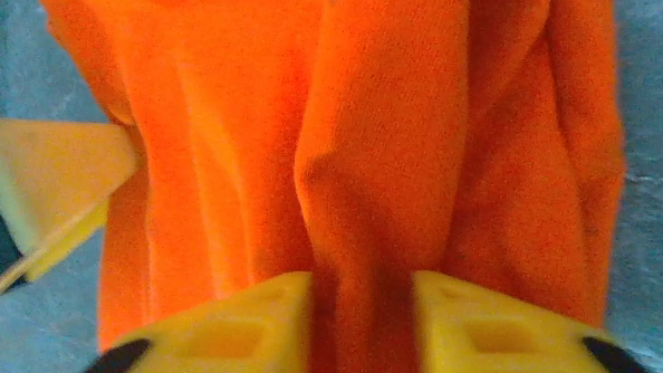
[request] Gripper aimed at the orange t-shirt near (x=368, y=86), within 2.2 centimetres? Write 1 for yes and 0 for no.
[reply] 0
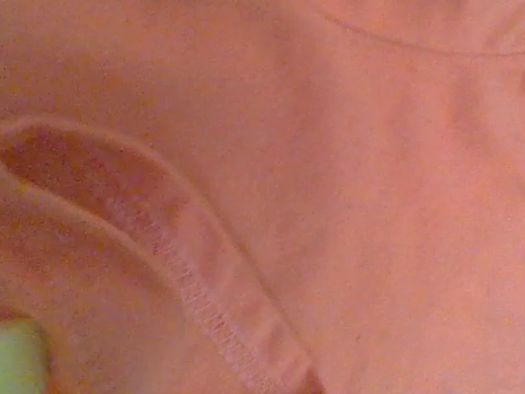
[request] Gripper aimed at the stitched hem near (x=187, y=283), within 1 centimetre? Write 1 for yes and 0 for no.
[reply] 0
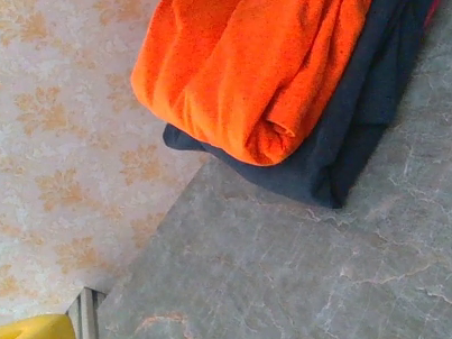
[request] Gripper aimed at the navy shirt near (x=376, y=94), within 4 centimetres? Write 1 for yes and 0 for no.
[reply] 0
